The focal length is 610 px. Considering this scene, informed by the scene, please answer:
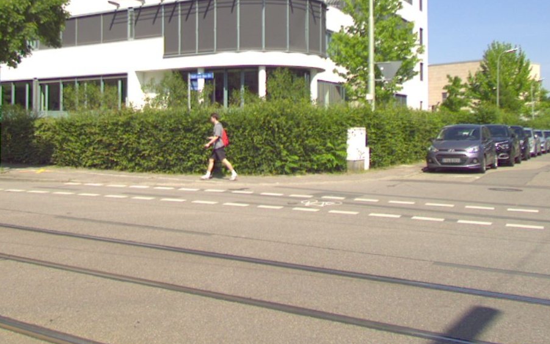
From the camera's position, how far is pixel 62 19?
20.2m

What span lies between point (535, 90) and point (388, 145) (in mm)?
65288

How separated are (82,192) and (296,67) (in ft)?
50.6

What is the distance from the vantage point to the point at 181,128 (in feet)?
58.7

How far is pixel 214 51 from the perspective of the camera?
87.7 ft

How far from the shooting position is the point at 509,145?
23.1 metres

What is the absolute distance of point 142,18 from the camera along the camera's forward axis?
2840cm

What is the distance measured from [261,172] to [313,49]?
37.6 feet

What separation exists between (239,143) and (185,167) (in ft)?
5.80

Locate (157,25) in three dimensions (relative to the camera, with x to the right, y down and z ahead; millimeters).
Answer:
(-5570, -6730, 28076)

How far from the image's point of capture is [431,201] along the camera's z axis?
13.0m

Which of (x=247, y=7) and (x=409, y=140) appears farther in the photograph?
(x=247, y=7)

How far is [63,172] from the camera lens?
19.2 metres

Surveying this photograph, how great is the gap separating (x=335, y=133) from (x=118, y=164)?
22.6 ft

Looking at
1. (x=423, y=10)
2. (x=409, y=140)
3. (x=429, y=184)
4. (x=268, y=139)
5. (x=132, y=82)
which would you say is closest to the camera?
(x=429, y=184)

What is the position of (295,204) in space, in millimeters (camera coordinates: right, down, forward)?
(373, 609, 12135)

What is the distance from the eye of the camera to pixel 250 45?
2644 cm

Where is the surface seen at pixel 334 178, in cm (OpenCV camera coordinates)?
(167, 14, 1809)

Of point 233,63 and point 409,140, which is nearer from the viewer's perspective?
point 409,140

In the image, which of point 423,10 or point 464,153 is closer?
point 464,153

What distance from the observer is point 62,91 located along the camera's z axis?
3126 centimetres

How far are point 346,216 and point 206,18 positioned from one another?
59.5 ft

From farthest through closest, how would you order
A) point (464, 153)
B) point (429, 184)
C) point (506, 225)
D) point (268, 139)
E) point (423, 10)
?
point (423, 10), point (464, 153), point (268, 139), point (429, 184), point (506, 225)
